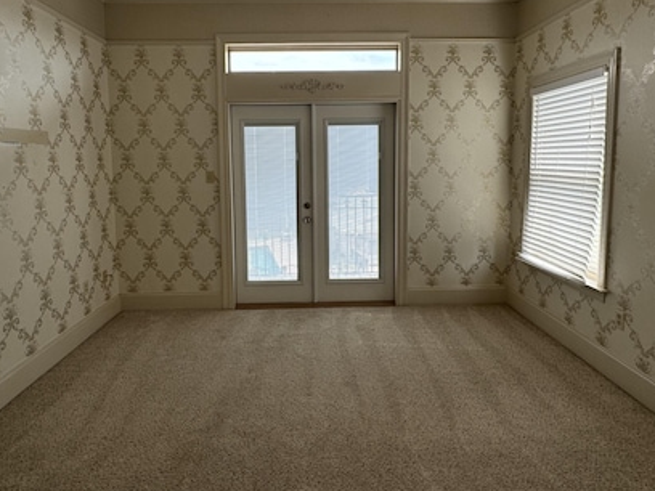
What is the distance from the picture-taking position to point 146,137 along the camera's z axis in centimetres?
372

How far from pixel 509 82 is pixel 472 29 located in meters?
0.58

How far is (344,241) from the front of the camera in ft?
13.6

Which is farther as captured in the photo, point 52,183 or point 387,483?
point 52,183

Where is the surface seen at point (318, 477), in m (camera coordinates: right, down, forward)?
(-0.04, 0.98, 2.03)

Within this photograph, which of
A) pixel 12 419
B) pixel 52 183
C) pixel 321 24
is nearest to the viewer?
pixel 12 419

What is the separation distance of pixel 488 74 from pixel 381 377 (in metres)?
2.75

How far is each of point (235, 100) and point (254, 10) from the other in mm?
802

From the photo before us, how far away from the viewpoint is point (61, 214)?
3037 mm

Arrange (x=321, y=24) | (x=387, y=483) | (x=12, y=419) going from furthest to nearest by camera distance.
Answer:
(x=321, y=24)
(x=12, y=419)
(x=387, y=483)

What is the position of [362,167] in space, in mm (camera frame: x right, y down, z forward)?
(318, -751, 3997)

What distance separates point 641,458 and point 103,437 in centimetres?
255

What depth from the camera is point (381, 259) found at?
4197mm

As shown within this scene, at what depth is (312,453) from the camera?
219 centimetres

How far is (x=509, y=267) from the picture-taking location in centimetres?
410

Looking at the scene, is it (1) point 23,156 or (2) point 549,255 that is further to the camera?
(2) point 549,255

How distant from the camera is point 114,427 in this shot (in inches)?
93.5

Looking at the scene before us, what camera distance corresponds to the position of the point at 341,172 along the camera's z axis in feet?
13.1

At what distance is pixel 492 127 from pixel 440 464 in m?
2.86

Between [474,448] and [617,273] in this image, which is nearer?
[474,448]

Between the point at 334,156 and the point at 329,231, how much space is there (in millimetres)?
709

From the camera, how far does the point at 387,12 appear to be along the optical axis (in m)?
3.62

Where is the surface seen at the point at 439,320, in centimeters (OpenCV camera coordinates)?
(94, 60, 382)
